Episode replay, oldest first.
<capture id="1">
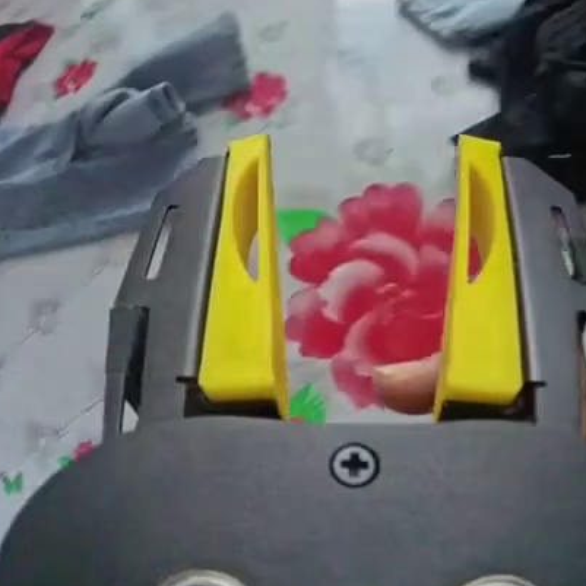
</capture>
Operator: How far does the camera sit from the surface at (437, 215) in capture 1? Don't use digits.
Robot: thirty-three centimetres
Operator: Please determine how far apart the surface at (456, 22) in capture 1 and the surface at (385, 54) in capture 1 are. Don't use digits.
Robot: nine centimetres
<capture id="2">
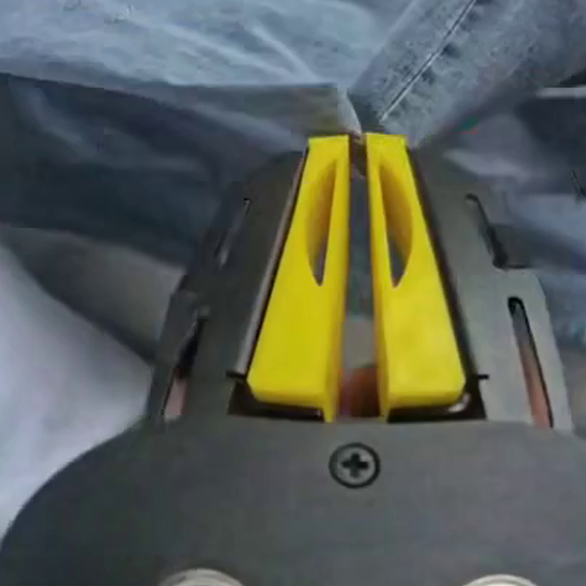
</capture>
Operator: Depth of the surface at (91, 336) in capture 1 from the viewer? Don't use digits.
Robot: thirty-nine centimetres
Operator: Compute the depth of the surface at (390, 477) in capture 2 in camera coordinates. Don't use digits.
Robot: five centimetres
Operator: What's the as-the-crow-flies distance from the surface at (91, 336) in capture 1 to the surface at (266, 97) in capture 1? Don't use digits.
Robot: thirty centimetres
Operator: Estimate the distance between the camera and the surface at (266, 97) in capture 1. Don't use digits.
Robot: forty centimetres
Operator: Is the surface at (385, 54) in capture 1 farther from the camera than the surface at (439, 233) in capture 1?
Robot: yes
